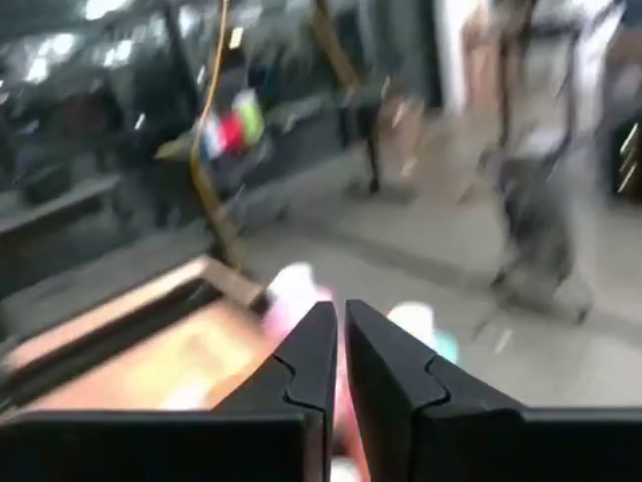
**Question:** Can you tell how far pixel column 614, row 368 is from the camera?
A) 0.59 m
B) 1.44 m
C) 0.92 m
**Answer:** B) 1.44 m

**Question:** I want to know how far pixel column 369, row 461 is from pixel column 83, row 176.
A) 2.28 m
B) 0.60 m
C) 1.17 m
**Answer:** C) 1.17 m

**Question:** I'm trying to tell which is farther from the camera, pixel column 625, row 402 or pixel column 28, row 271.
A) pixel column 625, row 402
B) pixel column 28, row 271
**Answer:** B) pixel column 28, row 271

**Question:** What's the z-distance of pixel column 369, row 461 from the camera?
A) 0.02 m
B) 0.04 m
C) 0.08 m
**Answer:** C) 0.08 m

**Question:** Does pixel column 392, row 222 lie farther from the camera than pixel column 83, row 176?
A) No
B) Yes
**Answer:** B) Yes

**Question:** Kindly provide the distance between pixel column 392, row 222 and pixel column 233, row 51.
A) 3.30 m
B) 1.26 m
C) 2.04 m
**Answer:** C) 2.04 m

